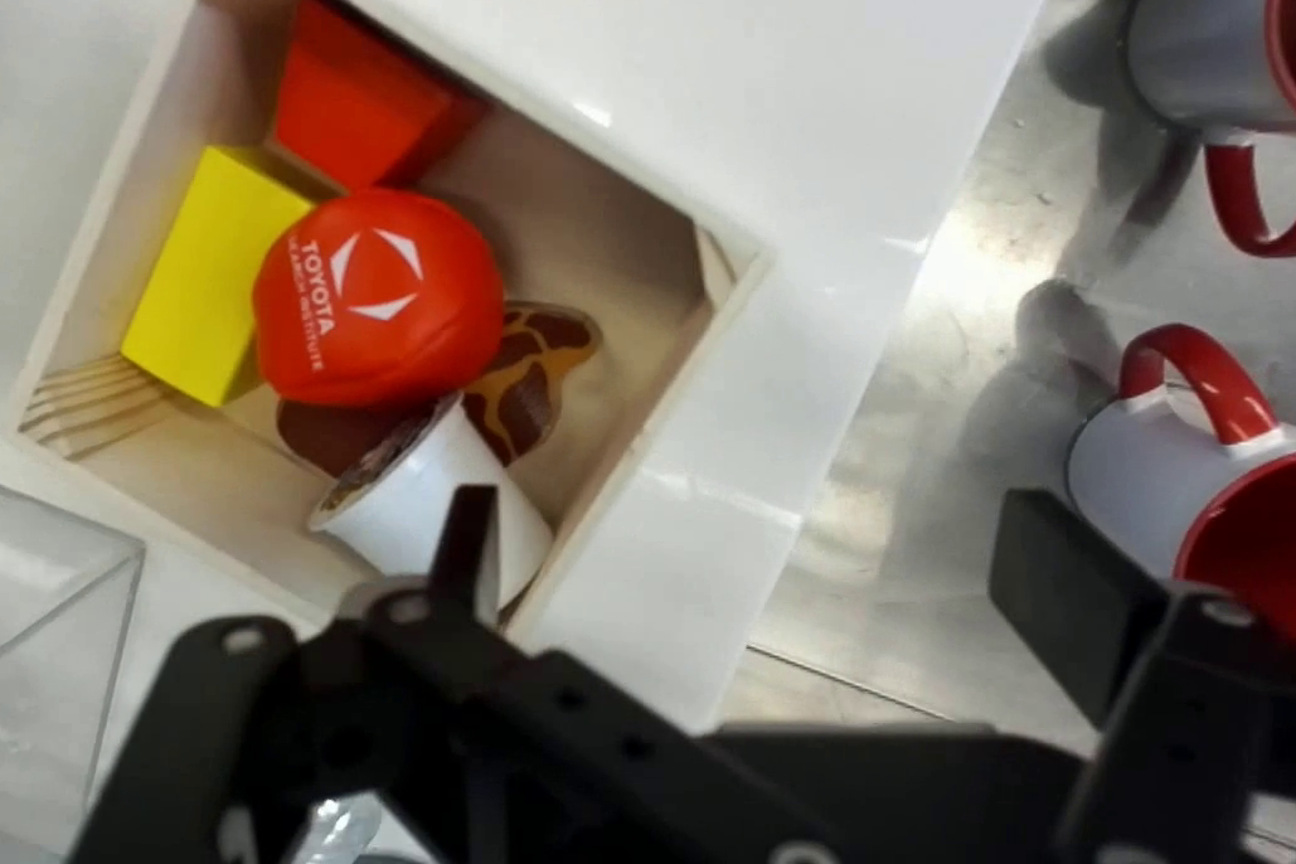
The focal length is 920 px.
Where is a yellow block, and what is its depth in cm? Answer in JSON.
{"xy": [212, 273], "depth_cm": 24.5}
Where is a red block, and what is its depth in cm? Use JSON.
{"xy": [369, 96], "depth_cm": 23.4}
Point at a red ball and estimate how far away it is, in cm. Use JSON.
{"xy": [373, 296], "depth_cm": 21.9}
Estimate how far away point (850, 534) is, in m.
0.43
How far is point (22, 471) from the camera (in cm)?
28.8
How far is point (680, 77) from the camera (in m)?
0.23
